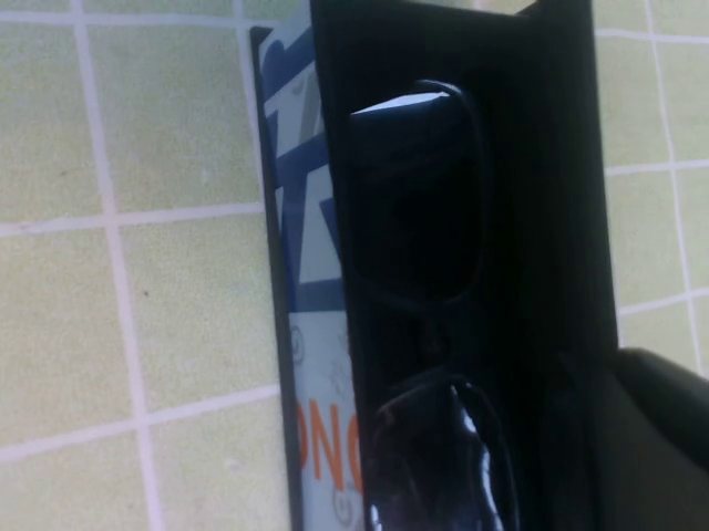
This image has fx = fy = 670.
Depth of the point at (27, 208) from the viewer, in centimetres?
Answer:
15 cm
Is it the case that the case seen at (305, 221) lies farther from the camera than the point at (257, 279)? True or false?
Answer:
False
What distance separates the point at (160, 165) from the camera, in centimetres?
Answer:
17 cm
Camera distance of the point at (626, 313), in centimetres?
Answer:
23 cm
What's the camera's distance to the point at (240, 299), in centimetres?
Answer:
18 cm
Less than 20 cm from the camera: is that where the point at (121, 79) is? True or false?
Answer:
True
